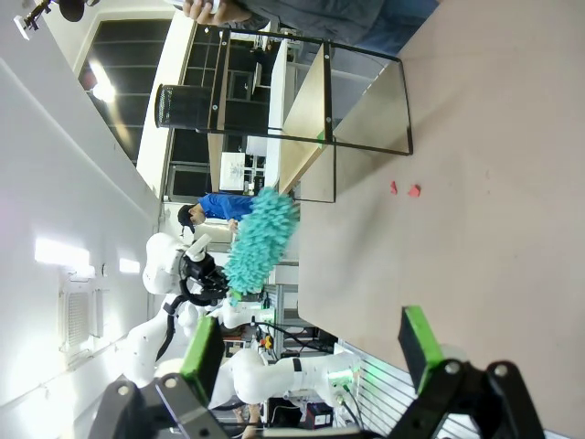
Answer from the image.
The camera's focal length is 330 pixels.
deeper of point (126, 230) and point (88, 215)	Point (126, 230)
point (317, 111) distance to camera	0.5 m
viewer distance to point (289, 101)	2.0 m
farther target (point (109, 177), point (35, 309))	Point (109, 177)
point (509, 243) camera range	0.3 m
